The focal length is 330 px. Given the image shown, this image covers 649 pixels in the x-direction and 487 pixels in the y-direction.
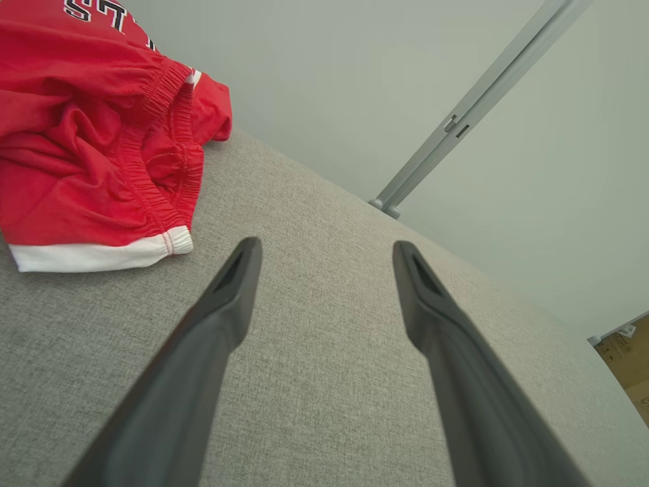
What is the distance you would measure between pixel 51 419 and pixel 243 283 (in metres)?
0.123

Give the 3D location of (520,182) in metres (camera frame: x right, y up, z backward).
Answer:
(0.458, 0.141, -0.773)

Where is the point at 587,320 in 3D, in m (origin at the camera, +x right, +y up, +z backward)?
(0.843, -0.247, -1.064)

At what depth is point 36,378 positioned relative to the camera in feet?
0.457

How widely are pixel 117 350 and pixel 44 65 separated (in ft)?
0.503

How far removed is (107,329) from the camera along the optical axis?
0.550 feet

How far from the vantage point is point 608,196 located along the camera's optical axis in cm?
78.3

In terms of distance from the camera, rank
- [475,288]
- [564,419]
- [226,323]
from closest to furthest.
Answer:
[226,323], [564,419], [475,288]

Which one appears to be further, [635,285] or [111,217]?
[635,285]

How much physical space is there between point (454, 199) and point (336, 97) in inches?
15.17

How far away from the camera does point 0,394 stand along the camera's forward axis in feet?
0.426

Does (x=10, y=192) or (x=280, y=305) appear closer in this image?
(x=10, y=192)

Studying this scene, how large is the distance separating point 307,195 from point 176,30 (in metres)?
0.404

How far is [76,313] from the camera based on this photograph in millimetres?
164

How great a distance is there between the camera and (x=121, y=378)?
159 millimetres

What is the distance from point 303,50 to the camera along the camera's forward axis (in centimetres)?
56.5

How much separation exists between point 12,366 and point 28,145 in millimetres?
105

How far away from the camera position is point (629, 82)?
24.38 inches

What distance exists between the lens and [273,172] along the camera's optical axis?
36.4 centimetres

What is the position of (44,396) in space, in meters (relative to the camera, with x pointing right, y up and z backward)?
(-0.122, -0.067, -0.138)

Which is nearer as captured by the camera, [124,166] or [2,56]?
[2,56]

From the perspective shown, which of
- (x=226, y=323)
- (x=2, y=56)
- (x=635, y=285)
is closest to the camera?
(x=226, y=323)

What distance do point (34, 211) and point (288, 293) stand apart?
0.160 metres
